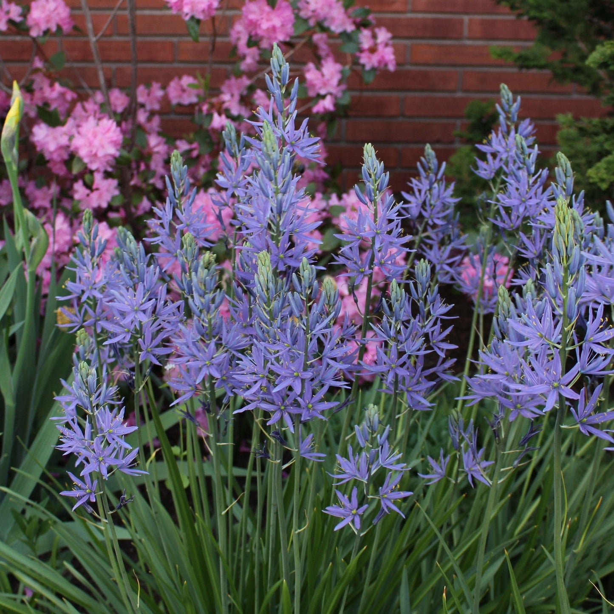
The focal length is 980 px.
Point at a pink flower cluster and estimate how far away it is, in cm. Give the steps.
Location: (325, 83)
Endpoints: (325, 58), (325, 112)
Apparent size = 112 − 58 = 54 px
True size ≈ 8.5 cm
Depth = focal length × true size ÷ apparent size = 980 × 8.5 ÷ 54 = 154.3 cm
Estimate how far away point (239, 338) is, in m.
0.910
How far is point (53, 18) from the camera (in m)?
1.484
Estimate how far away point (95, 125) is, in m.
1.433
